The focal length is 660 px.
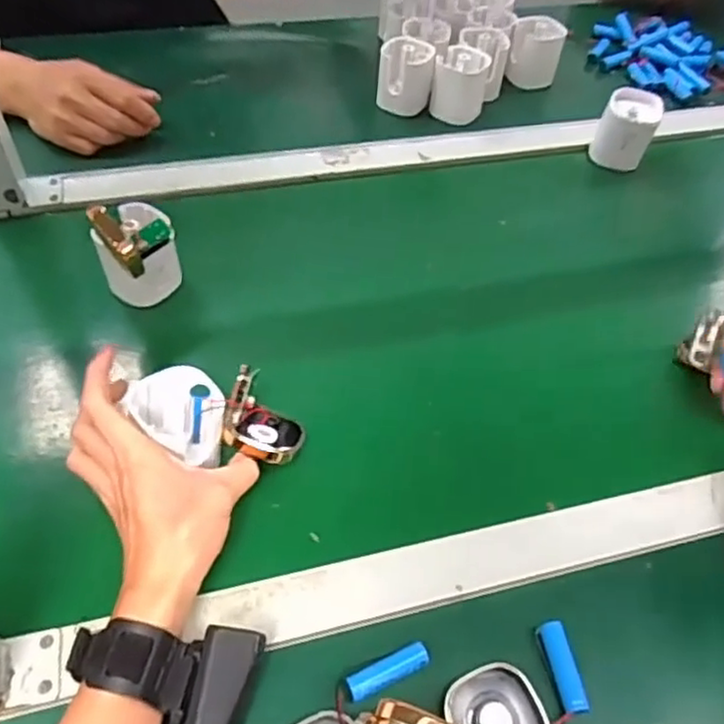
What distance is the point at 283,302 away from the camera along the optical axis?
0.685 metres

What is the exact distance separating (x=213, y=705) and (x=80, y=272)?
437mm

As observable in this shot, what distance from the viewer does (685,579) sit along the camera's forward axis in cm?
44.8

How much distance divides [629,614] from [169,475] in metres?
0.306

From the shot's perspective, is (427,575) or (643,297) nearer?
(427,575)

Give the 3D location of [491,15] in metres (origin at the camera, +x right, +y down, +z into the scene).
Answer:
(0.160, -0.430, 0.822)

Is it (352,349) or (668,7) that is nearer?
(352,349)

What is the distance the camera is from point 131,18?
3.094 ft

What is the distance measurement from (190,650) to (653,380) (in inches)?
17.50

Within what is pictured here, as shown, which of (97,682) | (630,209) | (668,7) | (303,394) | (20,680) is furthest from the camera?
(668,7)

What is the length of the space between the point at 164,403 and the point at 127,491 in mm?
72

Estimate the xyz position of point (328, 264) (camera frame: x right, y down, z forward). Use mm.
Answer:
(-36, -103, 698)

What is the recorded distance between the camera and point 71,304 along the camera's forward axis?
0.616m

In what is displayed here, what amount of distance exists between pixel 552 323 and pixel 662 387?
120mm

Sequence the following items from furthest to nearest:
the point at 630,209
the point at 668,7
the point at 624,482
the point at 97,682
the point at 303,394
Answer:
the point at 668,7 > the point at 630,209 > the point at 303,394 > the point at 624,482 > the point at 97,682

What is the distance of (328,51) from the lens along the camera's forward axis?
0.916 m

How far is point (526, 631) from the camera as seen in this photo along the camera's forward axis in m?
0.413

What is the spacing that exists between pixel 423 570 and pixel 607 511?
140 millimetres

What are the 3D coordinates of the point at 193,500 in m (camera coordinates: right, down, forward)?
(-0.100, 0.082, 0.394)

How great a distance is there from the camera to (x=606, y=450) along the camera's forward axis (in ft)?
2.014

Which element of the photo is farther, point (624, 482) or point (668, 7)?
point (668, 7)

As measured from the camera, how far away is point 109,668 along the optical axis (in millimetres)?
333

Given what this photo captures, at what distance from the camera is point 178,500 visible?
0.392 meters
